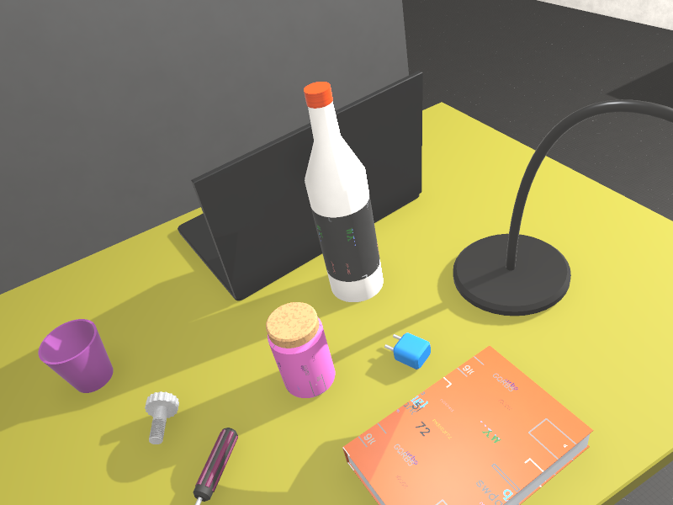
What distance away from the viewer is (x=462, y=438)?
0.57m

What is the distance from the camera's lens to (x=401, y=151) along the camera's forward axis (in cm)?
84.5

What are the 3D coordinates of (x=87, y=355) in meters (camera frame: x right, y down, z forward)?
(-0.310, 0.128, 0.697)

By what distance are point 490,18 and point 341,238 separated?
3.74m

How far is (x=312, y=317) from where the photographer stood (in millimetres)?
621

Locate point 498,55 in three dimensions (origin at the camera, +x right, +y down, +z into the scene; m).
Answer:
(0.991, -1.208, 3.430)

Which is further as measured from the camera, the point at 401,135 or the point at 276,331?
the point at 401,135

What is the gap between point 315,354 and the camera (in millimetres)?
626

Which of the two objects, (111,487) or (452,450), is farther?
(111,487)

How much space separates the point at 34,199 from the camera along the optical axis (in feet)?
3.34

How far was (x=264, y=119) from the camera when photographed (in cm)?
115.5

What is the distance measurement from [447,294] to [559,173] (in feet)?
1.07

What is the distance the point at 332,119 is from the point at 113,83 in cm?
54.1

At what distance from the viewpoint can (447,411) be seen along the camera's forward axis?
592 millimetres

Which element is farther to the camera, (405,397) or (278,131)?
(278,131)

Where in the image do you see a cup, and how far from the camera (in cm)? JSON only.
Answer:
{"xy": [82, 366], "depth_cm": 70.1}

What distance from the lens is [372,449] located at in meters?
0.57

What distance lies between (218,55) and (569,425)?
2.802ft

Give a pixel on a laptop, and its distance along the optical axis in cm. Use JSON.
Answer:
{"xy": [275, 198], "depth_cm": 74.7}
